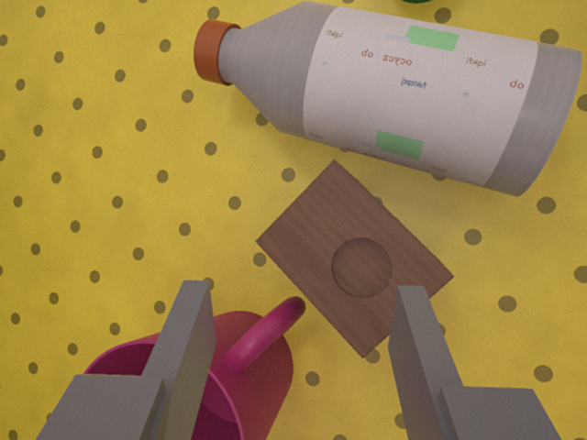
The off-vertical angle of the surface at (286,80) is 64°.
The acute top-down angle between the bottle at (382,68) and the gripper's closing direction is 17°.
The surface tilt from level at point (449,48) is 25°.
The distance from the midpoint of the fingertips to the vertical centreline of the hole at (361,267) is 1.5 centimetres.
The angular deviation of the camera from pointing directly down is 15°.
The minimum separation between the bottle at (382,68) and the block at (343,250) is 0.9 centimetres.
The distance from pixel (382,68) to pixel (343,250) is 7.2 centimetres.
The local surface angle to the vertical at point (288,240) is 90°.
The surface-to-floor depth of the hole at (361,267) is 0.4 centimetres.
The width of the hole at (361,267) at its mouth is 2.3 centimetres.
